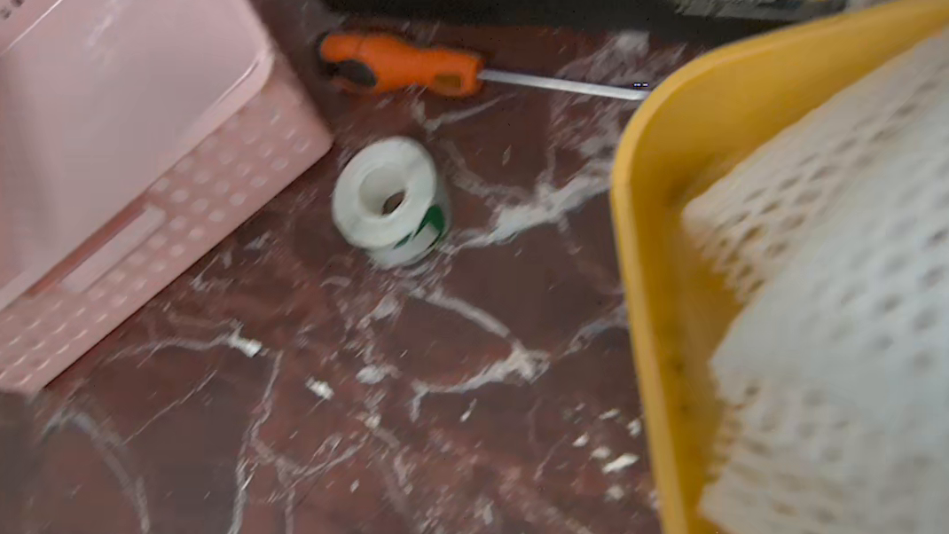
(1) If a gradient fades the image to black at its top edge, which of the tape roll near x=387, y=200 or the orange-handled screwdriver near x=374, y=63 would be dimmed more?
Solution: the orange-handled screwdriver
(2) If the image is read out row by row starting from the top, is the tape roll near x=387, y=200 reached before the orange-handled screwdriver near x=374, y=63?
Solution: no
(3) Which vertical line of a 3x3 composition grid lies closer to the pink basket near x=90, y=111: left or right?
Solution: left
